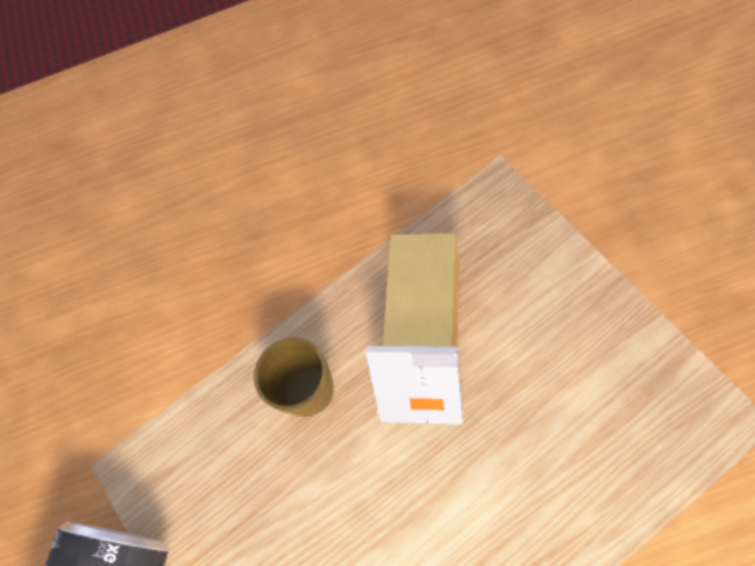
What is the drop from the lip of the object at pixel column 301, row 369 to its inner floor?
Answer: 4.8 cm.
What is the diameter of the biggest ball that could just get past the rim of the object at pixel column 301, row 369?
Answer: 4.7 cm.
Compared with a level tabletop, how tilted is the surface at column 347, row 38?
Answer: 0 degrees.
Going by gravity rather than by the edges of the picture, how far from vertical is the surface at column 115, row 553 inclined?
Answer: 56 degrees.
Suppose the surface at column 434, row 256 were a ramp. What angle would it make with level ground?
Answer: 0 degrees.
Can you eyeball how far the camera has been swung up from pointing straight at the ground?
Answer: 24 degrees.
